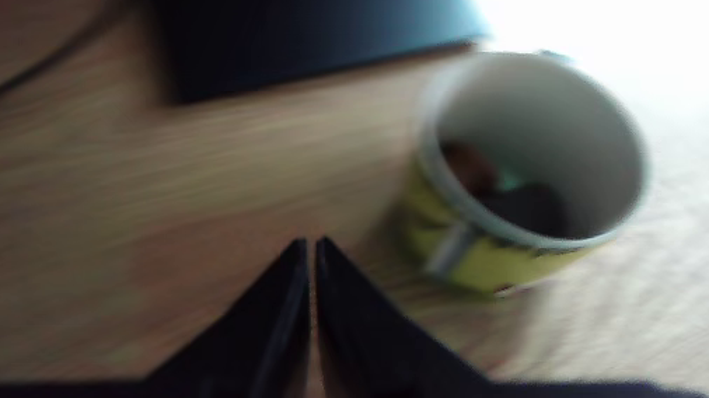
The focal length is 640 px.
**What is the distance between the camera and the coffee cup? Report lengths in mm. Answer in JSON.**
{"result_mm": 316}

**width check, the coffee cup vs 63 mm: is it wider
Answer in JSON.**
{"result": true}

